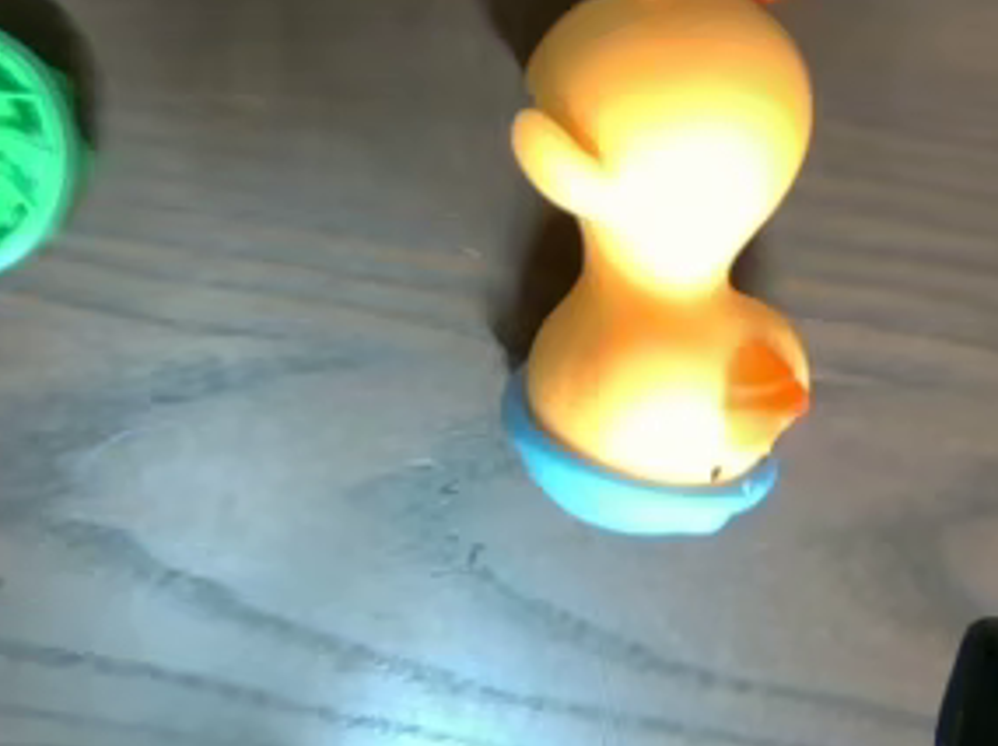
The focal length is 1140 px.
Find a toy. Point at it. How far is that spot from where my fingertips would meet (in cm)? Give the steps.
Where the fingertips would meet: pixel (373, 681), depth ≈ 9.5 cm
Toy: pixel (660, 394), depth ≈ 20.2 cm
Ahead = object depth - fingertip depth = 20.2 - 9.5 = 10.7 cm
Right of the fingertips ≈ 5.0 cm
Down from the fingertips ≈ -1.3 cm
Total distance = √(ahead² + right² + down²) = √(10.7² + 5.0² + (-1.3)²) = 11.9 cm
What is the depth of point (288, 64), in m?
0.24
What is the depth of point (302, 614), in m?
0.26
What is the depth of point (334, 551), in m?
0.26
